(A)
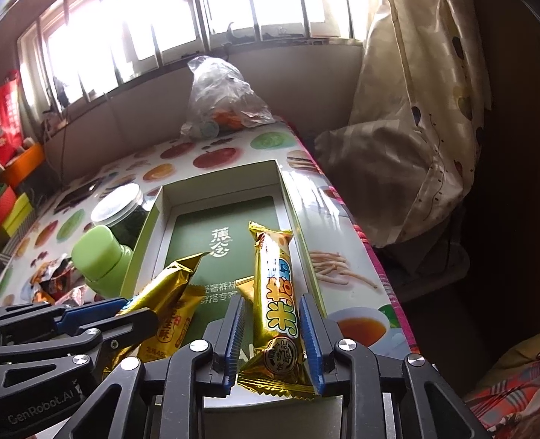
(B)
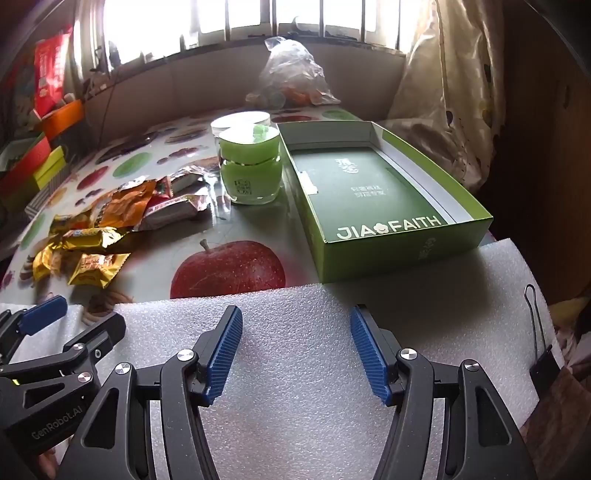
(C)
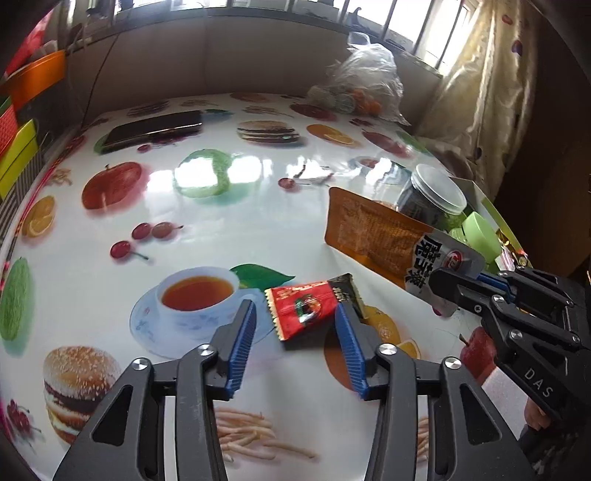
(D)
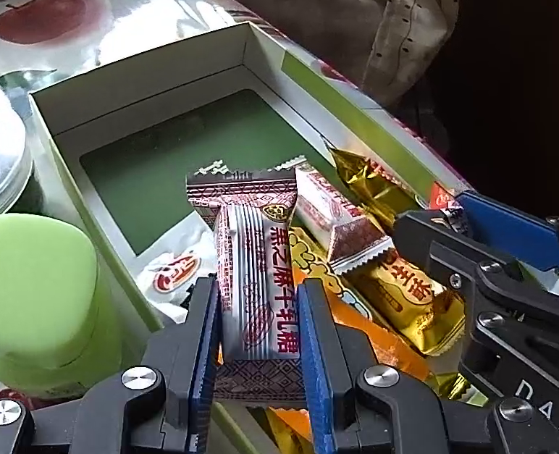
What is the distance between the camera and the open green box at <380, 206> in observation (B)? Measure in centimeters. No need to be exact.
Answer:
20 centimeters or so.
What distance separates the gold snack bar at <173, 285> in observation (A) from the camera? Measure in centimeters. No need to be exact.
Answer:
I'd say 15 centimeters.
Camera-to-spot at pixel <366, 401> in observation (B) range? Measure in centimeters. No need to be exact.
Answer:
I'd estimate 9 centimeters.
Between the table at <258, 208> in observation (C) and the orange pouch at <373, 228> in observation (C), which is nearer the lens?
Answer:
The orange pouch is nearer.
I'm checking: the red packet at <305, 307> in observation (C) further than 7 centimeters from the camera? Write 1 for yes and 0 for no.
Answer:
1
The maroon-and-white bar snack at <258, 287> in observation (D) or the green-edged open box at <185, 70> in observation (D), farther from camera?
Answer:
The green-edged open box is the farther one.
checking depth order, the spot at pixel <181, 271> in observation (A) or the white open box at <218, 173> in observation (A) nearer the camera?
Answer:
The spot at pixel <181, 271> in observation (A).
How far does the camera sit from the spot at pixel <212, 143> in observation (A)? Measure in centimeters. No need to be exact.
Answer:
It's about 49 centimeters away.
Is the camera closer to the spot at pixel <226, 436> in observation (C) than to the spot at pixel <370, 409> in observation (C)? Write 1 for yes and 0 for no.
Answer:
1
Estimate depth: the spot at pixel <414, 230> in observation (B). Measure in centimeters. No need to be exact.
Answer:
12 centimeters, roughly.
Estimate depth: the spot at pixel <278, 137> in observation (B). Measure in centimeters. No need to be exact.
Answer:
18 centimeters from the camera.
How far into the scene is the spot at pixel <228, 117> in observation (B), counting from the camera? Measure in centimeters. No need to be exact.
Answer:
Estimated at 24 centimeters.
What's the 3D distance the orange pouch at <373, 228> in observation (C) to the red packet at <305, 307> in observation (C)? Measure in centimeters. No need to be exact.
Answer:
It comes to 7 centimeters.
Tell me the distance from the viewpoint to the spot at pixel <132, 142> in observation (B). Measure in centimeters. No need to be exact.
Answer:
Looks like 41 centimeters.
